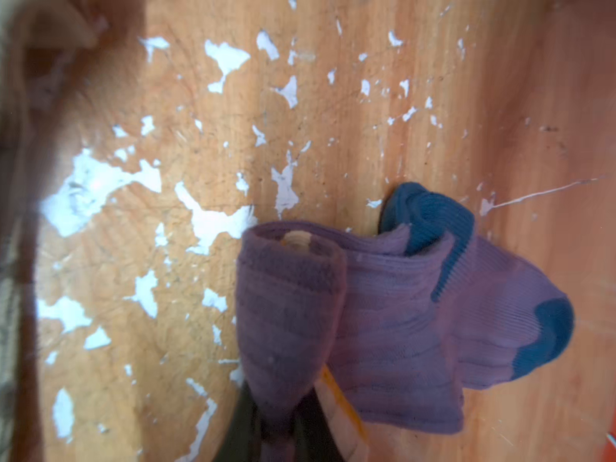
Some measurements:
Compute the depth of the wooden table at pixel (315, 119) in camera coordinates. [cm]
9.9 centimeters from the camera.
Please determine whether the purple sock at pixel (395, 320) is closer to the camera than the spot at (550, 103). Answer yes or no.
yes
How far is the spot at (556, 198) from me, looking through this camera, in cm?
About 21.5 centimeters from the camera.
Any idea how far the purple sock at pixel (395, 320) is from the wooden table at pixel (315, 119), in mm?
Around 90 millimeters, point to point.
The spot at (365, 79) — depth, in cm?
The camera is 10.9 centimeters from the spot at (365, 79).
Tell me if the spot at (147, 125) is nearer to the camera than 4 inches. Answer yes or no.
yes
